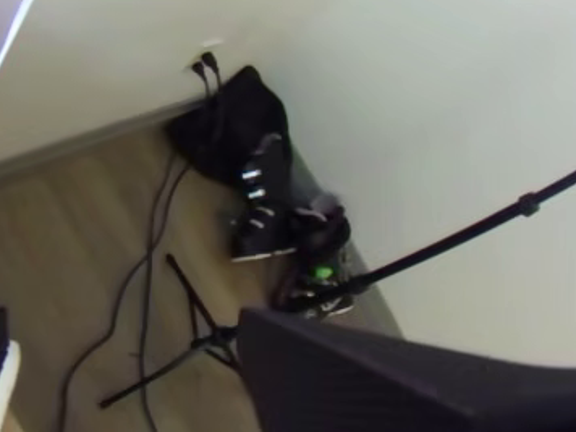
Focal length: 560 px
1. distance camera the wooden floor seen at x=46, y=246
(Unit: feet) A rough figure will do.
~4 ft.
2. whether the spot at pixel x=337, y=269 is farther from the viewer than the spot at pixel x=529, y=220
Yes.
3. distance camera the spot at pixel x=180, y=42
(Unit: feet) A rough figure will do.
~3 ft.
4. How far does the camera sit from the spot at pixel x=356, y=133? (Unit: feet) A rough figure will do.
~5 ft.
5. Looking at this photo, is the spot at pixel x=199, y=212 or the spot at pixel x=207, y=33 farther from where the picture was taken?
The spot at pixel x=199, y=212.
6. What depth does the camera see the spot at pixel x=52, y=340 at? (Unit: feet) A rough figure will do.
~4 ft.
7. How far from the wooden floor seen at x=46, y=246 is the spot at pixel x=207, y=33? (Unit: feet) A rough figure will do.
~2 ft.
